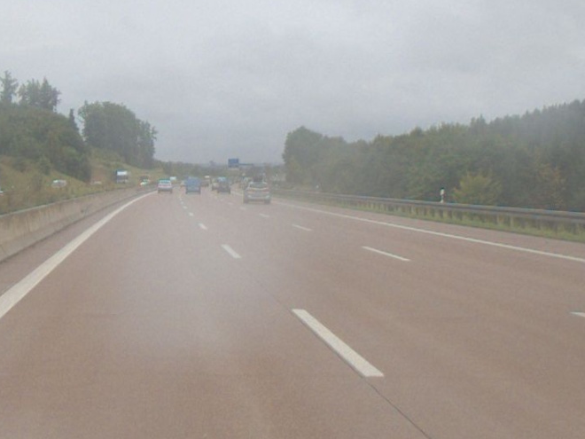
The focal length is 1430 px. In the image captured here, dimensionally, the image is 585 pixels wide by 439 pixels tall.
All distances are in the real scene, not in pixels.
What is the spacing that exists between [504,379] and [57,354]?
3862 millimetres

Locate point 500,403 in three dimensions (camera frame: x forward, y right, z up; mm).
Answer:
(10243, 1449, -1233)

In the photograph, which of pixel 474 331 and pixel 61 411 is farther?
pixel 474 331

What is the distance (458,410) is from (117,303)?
851cm

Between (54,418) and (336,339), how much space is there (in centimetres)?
526

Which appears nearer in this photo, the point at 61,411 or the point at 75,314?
the point at 61,411

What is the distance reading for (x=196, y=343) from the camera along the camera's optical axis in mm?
13729

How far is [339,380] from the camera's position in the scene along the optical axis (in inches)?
442

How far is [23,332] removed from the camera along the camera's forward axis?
14.3 meters

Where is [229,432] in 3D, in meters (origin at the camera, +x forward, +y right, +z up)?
(8.78, -0.39, -1.24)

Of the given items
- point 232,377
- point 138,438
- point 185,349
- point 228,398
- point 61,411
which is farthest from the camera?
point 185,349

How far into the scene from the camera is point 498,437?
8.91m

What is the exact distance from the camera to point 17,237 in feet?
99.1

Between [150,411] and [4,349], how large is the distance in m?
3.62

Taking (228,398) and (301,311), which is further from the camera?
(301,311)

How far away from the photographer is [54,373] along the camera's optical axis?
11.3 m

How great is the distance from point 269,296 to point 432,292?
2620mm

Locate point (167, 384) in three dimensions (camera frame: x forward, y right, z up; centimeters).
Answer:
(1092, -96, -120)

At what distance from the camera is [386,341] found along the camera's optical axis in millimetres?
14113

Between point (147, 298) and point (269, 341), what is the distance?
4887 millimetres

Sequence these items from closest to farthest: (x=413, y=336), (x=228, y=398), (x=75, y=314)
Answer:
(x=228, y=398) < (x=413, y=336) < (x=75, y=314)

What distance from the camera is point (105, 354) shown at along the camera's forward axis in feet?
41.5

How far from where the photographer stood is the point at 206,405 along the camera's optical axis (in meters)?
9.96
